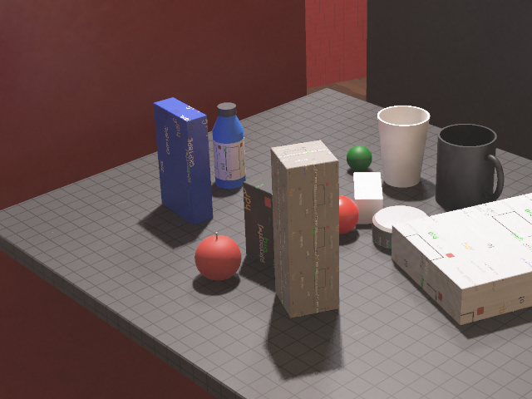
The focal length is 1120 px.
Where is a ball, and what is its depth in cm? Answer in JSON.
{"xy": [359, 158], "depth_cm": 184.8}
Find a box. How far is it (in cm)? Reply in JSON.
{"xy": [184, 160], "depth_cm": 168.5}
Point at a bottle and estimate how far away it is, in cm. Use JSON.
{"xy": [229, 148], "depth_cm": 179.8}
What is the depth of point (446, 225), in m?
1.578
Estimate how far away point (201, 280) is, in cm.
157.5
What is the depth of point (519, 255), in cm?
149.7
